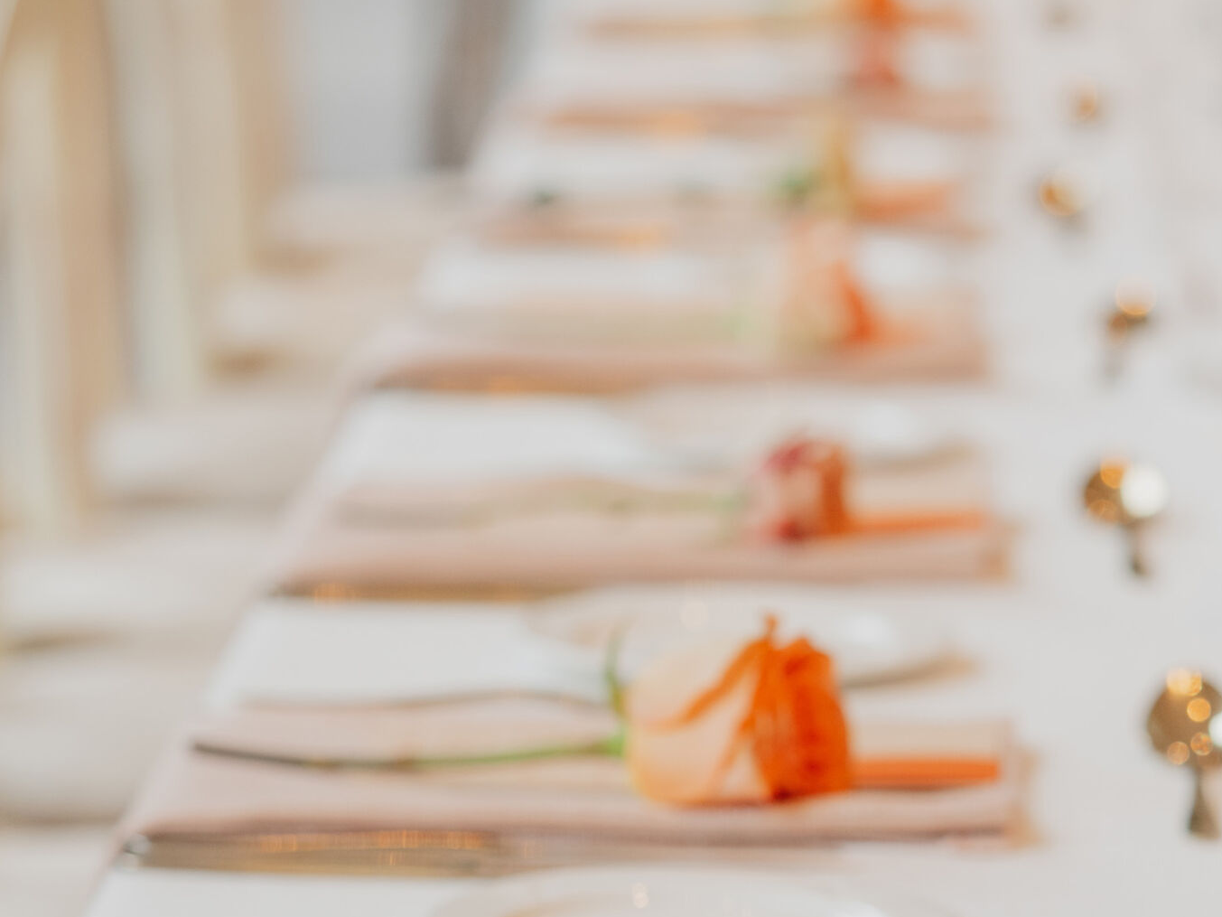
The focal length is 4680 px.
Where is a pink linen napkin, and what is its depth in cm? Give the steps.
Position in the image: (525, 787)
Edge pixels: (144, 787), (1014, 787)
Span in the image = 1014 - 144 = 870 px
Physical span ~ 25.9 cm
Distance = focal length * physical span / span in the image = 4680 * 25.9 / 870 = 139.3 cm
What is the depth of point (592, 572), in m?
1.654
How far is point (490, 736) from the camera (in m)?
1.442
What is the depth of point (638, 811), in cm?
138.4
